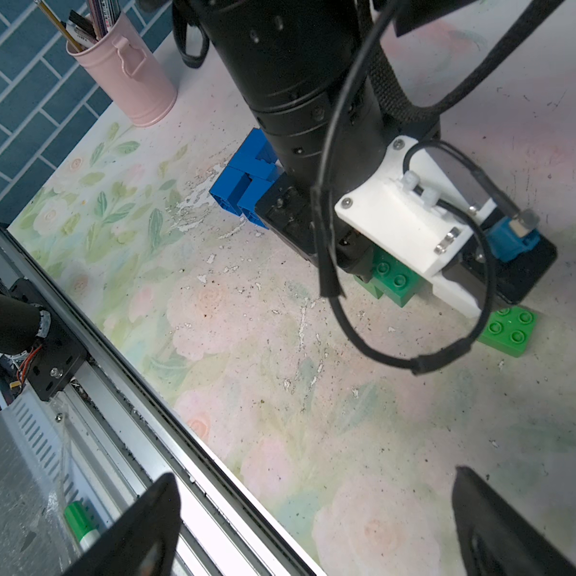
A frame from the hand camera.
To blur out the square green brick at column 506, row 334 for privacy, which half of the image can stay sharp, right or left?
left

Measured horizontally, which side edge of the photo is a longer distance from the square green brick at column 506, row 334: left or right?
left

